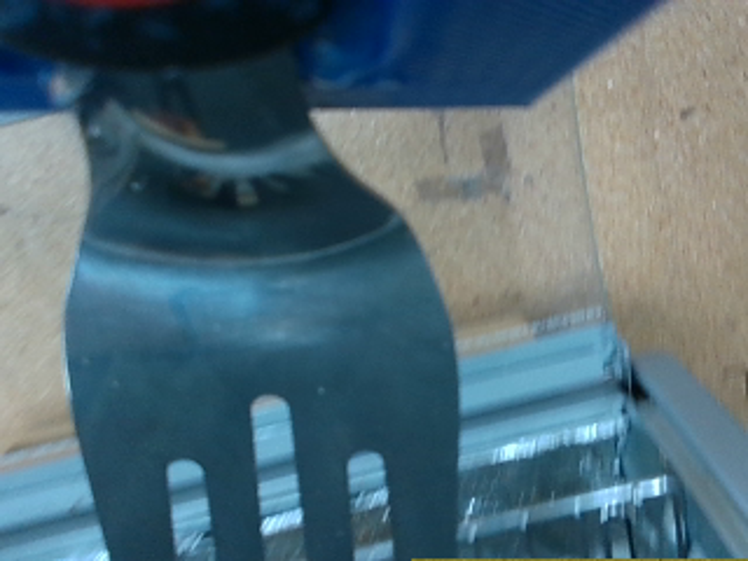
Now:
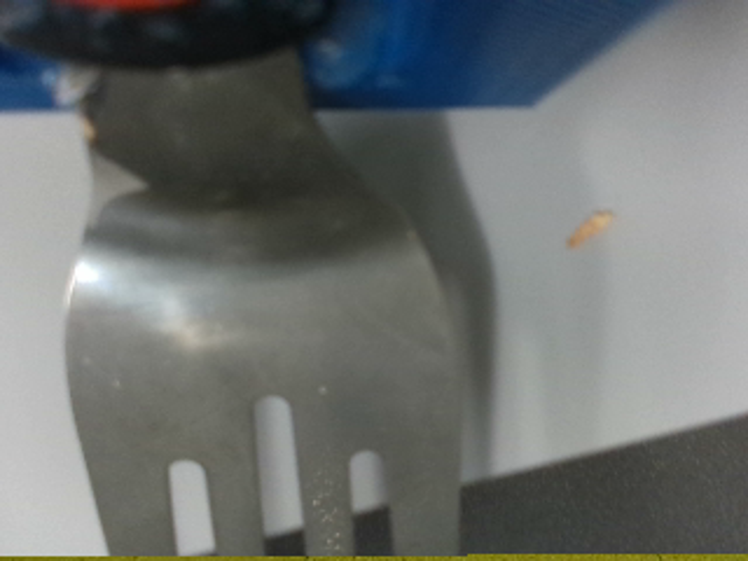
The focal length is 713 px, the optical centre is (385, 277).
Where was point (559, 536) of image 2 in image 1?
out of view
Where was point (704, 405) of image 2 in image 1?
out of view
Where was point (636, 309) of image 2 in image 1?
out of view
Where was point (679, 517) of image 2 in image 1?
out of view
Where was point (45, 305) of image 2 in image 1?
out of view
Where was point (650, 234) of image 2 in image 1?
out of view
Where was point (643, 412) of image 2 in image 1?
out of view
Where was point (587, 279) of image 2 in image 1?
out of view
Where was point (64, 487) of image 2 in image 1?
out of view
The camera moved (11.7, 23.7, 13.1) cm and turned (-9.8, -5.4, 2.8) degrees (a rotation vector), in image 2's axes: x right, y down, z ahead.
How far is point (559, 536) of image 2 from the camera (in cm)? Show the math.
In image 1: out of view, so can't triangulate
Estimated depth: about 27.8 cm
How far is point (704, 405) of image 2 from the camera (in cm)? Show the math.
In image 1: out of view, so can't triangulate
Estimated depth: about 10.8 cm
